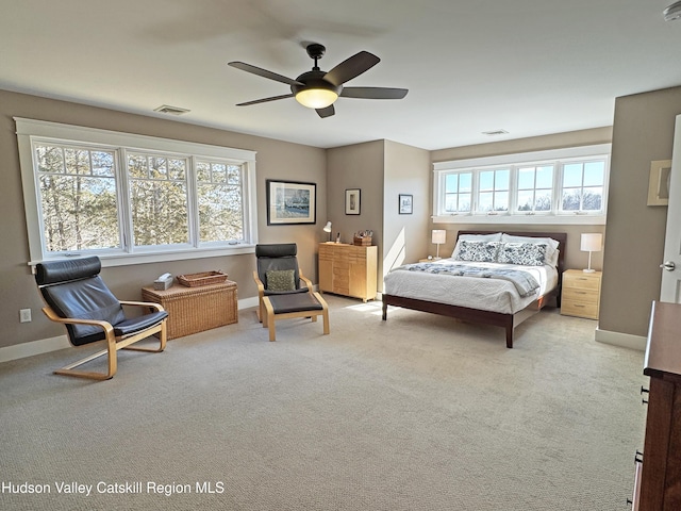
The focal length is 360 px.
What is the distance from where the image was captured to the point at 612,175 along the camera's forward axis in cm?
365

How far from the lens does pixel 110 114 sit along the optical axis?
3971 millimetres

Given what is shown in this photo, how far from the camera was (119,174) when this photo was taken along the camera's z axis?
4.13m

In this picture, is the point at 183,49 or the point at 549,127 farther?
the point at 549,127

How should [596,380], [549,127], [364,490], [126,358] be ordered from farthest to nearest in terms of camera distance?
[549,127]
[126,358]
[596,380]
[364,490]

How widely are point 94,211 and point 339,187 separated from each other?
11.8ft

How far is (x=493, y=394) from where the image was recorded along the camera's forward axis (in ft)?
9.08

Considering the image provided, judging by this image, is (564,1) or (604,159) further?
(604,159)

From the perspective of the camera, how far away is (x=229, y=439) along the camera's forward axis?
2.24 meters

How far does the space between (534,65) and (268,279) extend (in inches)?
144

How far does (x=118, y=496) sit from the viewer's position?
1807 millimetres

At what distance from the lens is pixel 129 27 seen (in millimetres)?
2223

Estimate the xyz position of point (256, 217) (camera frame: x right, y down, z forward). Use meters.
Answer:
(-1.25, -0.57, 5.41)

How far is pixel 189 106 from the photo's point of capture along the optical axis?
12.7 ft

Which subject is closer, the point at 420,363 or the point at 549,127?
the point at 420,363

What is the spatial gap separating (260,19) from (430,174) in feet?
16.1

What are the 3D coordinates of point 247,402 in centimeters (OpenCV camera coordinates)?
(-69, 109, 267)

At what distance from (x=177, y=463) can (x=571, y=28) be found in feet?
11.5

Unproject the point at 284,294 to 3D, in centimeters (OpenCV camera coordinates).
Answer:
(-70, 49, 454)

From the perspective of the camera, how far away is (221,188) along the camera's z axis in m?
5.12

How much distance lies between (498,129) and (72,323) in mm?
5307

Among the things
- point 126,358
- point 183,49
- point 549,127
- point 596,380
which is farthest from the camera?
point 549,127

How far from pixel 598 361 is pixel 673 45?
8.47ft
